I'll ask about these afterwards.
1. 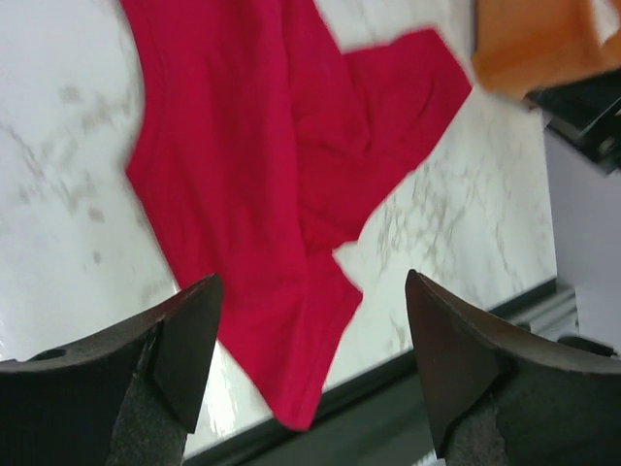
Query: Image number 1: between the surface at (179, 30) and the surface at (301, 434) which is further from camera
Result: The surface at (301, 434) lies farther out.
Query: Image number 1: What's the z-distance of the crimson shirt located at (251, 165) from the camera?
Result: Roughly 357mm.
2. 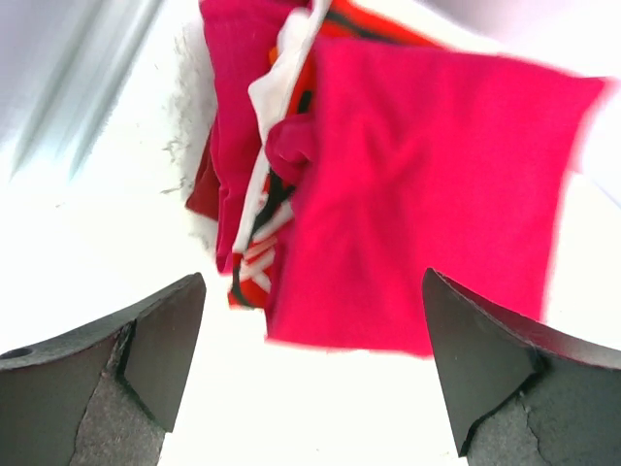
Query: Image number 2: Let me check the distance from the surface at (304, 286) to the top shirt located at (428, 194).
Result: Roughly 87mm.
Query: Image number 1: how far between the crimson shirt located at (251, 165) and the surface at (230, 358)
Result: My estimate is 181mm.
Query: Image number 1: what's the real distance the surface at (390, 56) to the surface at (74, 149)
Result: Estimated: 370mm.
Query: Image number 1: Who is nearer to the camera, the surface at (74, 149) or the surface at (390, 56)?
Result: Should be the surface at (74, 149).
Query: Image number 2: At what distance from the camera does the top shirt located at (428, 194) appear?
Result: The camera is 210mm from the top shirt located at (428, 194).
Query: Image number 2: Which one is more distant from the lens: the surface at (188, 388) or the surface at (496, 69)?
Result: That's the surface at (188, 388).
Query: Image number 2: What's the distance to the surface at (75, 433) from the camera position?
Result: 70mm, roughly.
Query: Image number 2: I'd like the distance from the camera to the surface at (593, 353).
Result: It's about 73mm away.
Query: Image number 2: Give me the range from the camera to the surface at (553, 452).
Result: Its depth is about 71mm.
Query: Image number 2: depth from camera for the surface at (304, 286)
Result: The surface at (304, 286) sits about 220mm away.
